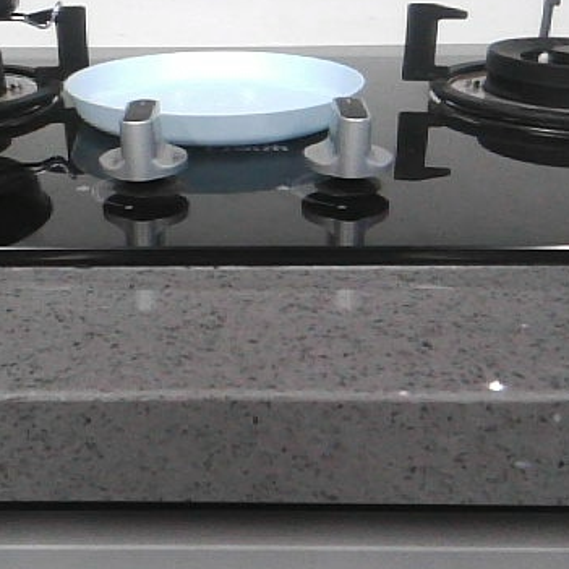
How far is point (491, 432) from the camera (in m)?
0.24
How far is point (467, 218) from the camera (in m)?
0.84
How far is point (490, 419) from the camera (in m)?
0.23
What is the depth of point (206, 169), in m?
0.43
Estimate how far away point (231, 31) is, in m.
0.78
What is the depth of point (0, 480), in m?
0.25
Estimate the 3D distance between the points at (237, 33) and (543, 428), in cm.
61.7
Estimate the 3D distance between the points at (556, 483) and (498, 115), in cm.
27.8
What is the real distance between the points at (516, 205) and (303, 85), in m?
0.39
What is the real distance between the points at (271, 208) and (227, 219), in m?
0.05
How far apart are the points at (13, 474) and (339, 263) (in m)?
0.14
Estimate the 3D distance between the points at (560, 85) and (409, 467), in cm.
32.1
